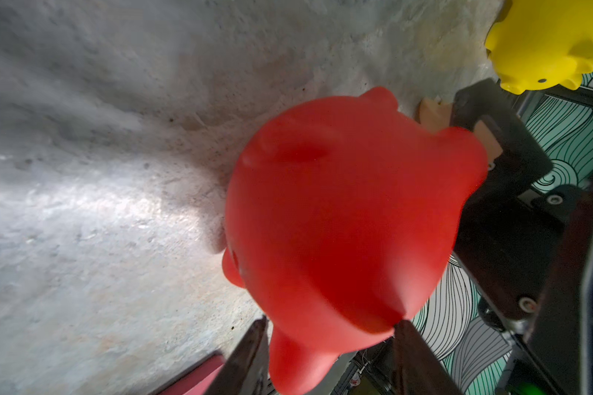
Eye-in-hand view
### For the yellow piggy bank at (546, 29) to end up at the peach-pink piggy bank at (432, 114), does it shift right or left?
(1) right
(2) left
(2)

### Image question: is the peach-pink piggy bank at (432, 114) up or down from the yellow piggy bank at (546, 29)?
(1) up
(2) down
(2)

